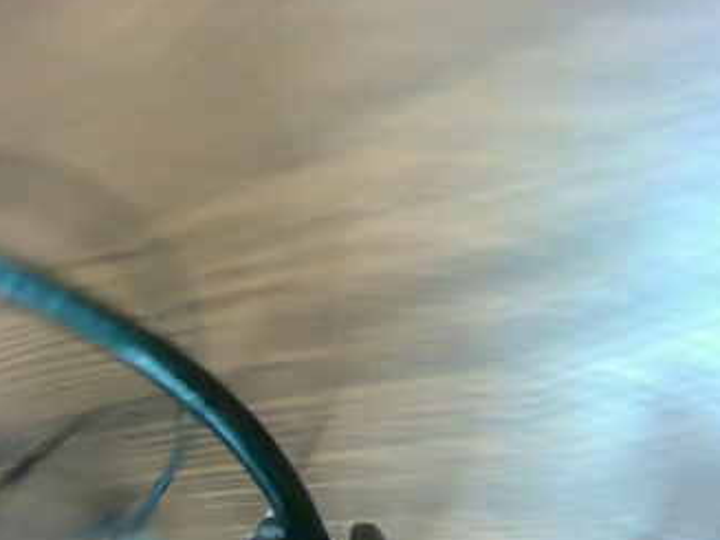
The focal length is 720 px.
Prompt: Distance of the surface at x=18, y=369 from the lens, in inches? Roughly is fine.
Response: 14

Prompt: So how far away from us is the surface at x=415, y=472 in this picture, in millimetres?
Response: 233

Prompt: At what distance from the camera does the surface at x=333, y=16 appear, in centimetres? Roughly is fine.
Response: 27

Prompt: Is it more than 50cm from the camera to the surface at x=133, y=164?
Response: no

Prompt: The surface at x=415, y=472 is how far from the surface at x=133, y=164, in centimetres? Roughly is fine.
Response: 19

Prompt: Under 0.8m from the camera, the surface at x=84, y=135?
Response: yes

